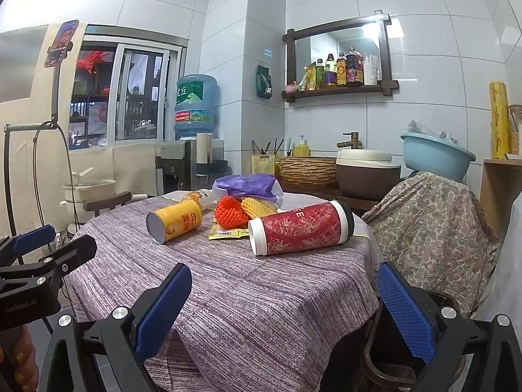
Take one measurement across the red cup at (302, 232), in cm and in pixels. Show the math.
Actual span ≈ 7.1 cm
Opposite edges: (298, 208), (305, 249)
Span in the image = √((305 - 298)² + (249 - 208)²) = 42 px
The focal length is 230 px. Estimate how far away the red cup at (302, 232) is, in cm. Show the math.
Distance from the camera = focal length × actual span / span in the image = 230 × 7.1 / 42 = 38.9 cm
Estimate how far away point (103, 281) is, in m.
0.252
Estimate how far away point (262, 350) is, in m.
0.225
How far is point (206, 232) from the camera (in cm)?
48.6
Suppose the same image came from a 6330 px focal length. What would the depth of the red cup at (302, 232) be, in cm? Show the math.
Distance from the camera = focal length × actual span / span in the image = 6330 × 7.1 / 42 = 1070.1 cm
